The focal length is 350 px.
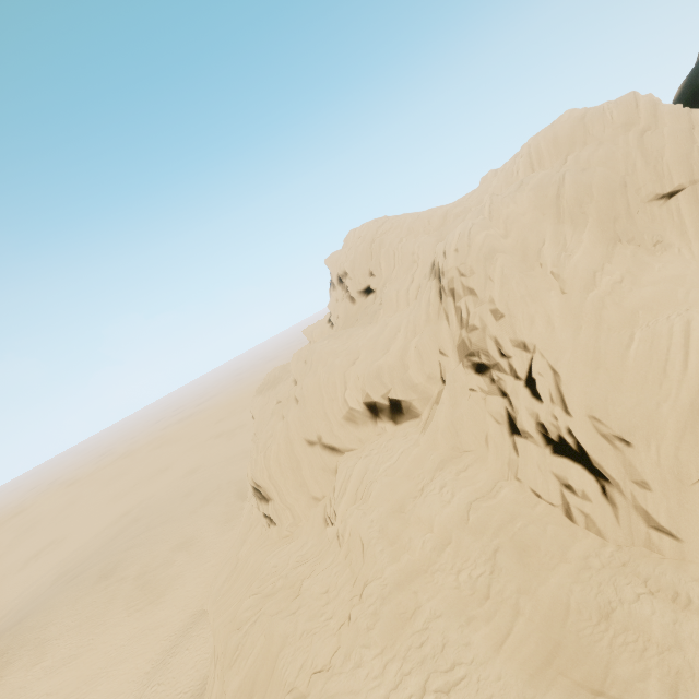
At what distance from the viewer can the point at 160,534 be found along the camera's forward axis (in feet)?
177

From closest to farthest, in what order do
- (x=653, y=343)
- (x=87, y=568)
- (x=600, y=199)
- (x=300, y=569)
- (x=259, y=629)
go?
(x=653, y=343) < (x=259, y=629) < (x=300, y=569) < (x=600, y=199) < (x=87, y=568)

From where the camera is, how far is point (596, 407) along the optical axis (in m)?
13.1

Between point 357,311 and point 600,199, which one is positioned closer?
point 600,199

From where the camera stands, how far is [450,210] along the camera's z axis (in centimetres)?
2767

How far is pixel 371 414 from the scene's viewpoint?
2134 cm

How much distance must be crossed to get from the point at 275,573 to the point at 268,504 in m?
7.07

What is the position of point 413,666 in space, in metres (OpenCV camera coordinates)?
(1.86, 9.26, 10.20)

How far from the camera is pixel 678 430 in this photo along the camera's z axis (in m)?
11.7

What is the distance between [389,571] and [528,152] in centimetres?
2880

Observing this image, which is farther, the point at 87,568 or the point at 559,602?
the point at 87,568

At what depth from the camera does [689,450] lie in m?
11.3

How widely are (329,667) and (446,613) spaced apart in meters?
4.28

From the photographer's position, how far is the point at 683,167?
19.9 meters

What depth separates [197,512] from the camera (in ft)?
187

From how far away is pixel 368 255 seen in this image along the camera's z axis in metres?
30.6

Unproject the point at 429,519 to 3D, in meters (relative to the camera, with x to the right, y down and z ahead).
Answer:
(3.38, 7.14, 14.70)

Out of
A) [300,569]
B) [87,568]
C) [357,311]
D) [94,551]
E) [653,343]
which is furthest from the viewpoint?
[94,551]

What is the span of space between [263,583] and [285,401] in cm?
1109

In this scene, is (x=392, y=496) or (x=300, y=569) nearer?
(x=392, y=496)

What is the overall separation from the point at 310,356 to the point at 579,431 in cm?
1557

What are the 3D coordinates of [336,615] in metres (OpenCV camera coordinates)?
(-0.48, 10.09, 13.27)

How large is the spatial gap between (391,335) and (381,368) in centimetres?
271
